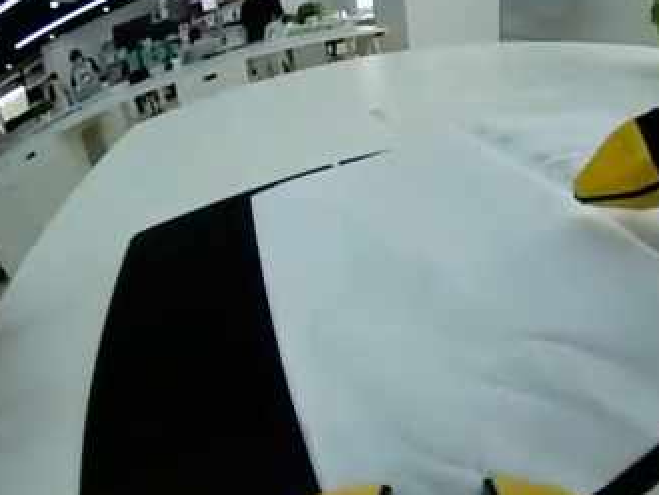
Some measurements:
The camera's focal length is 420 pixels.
The additional distance from the camera to point (204,56), beyond point (234,284), is 328.5 centimeters.
Between point (368,354) and point (188,6), the one closer to the camera is point (368,354).
From the viewpoint of this photo, point (470,60) is 74.5 centimeters away.
The segment joining point (282,308) and point (188,6) has a length of 520.6 centimeters.
The distance separating point (368,354) and point (642,224) is roughly 16.4 centimeters.
Point (282,308) appears at a camera distance of 20.7 centimeters.
